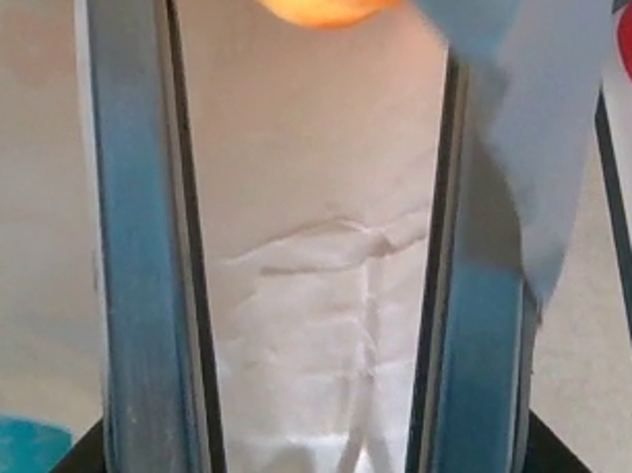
Prompt: Along the camera's depth axis, how much farther is the surface at 554,348 than the surface at 100,11?
A: 193 mm B: 356 mm C: 1213 mm D: 658 mm
Response: A: 193 mm

